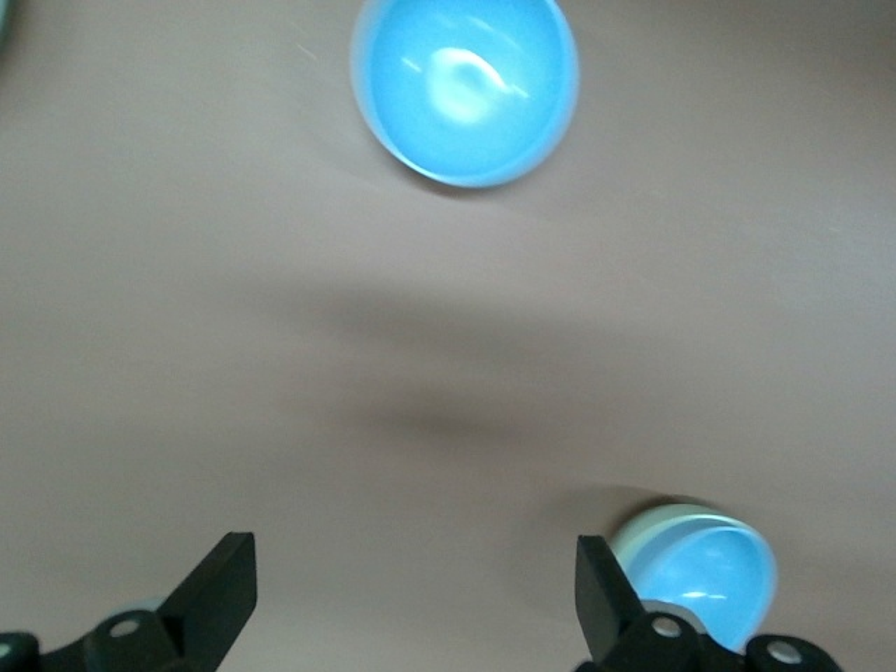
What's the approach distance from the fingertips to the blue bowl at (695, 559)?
About 28.4 centimeters

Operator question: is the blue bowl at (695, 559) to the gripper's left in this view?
No

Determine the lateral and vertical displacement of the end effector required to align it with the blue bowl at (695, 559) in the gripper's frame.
Right by 21.7 centimeters and down by 14.9 centimeters

